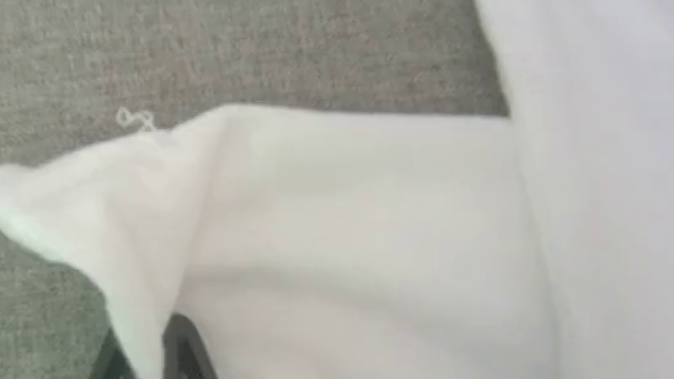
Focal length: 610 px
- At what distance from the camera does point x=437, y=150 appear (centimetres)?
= 12.9
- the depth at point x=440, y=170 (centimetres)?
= 12.8
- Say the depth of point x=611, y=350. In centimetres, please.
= 12.4
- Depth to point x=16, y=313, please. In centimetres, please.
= 10.3
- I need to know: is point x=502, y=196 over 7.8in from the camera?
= no
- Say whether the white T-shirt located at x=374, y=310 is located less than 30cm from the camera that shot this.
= yes
